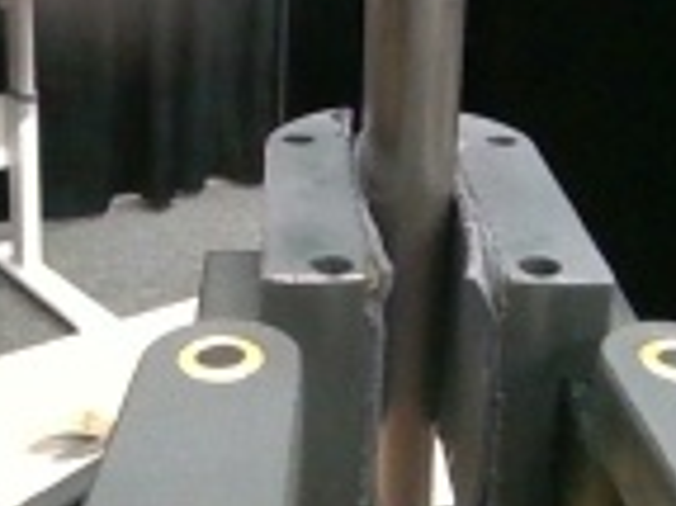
the depth at the spot at pixel (78, 394), in m? Reply in plain English.
In camera coordinates, the spot at pixel (78, 394) has a depth of 0.55 m.
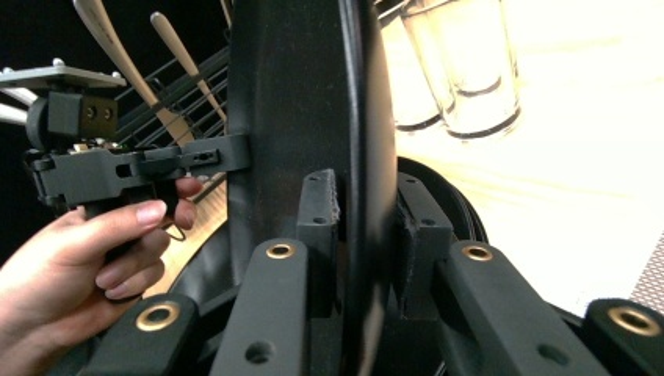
the depth at the spot at pixel (625, 201), in m? Reply in plain English.
In camera coordinates, the spot at pixel (625, 201) has a depth of 0.17 m.
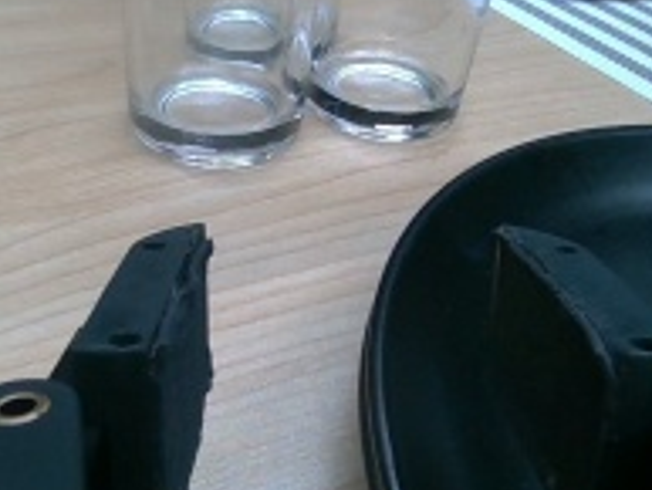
the depth at the spot at pixel (511, 153), in m? Reply in plain English.
In camera coordinates, the spot at pixel (511, 153) has a depth of 0.18 m.
